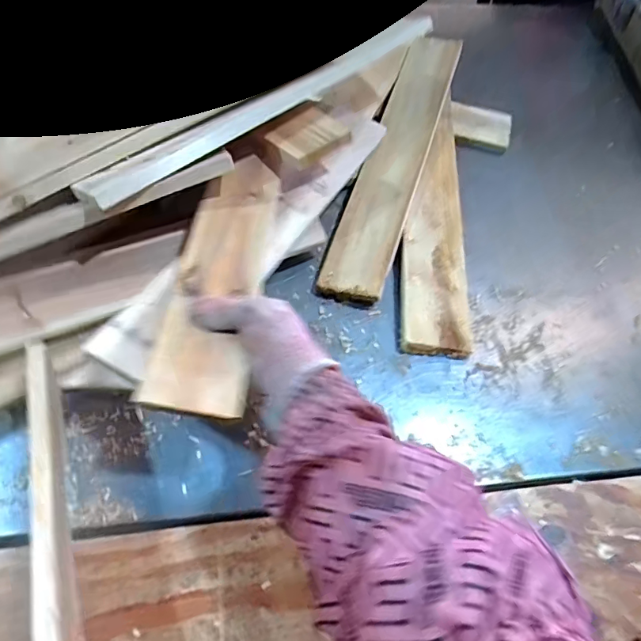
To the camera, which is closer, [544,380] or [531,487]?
[531,487]

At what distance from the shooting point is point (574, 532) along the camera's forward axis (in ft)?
1.539

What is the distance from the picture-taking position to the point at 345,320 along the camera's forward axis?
596mm

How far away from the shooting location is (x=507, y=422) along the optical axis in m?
0.540

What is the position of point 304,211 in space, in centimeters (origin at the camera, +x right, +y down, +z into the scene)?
(-1.9, -12.5, 57.4)

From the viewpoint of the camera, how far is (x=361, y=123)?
0.712 meters

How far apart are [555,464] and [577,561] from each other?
0.329ft

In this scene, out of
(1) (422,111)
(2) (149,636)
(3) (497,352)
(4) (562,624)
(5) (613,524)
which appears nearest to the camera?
(4) (562,624)

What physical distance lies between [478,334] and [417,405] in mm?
120

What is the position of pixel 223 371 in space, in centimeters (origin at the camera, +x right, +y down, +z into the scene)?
(-8.1, 4.3, 41.9)

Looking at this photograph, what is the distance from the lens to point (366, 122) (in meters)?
0.714

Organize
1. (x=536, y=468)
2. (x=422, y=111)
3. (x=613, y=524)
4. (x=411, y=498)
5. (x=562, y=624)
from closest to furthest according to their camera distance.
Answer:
(x=562, y=624) → (x=411, y=498) → (x=613, y=524) → (x=536, y=468) → (x=422, y=111)

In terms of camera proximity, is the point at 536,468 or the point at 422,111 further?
the point at 422,111

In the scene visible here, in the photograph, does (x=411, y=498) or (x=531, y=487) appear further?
(x=531, y=487)

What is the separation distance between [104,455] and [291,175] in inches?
13.92

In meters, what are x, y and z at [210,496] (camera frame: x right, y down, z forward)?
(-0.106, 0.169, 0.479)

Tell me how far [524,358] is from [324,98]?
1.532 feet

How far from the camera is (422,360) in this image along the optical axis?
1.871 ft

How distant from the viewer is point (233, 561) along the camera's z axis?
442 millimetres

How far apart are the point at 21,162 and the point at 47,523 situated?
35.5 centimetres

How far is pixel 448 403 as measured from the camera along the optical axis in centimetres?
55.0

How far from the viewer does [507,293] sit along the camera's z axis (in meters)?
0.632

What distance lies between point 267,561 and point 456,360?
29.3cm
